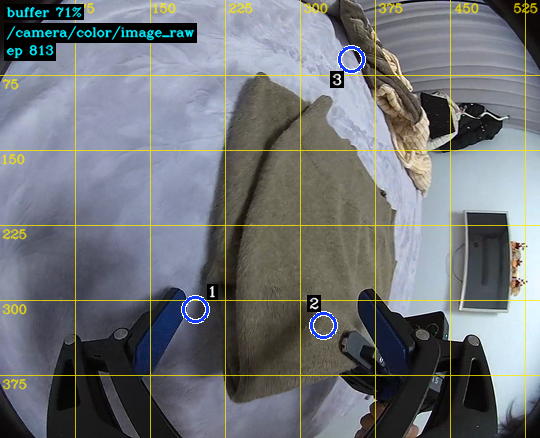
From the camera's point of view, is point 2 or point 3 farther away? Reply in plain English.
My answer is point 3.
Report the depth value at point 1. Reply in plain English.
Point 1 sits about 12.8 cm away.
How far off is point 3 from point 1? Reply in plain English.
Just about 55.2 cm.
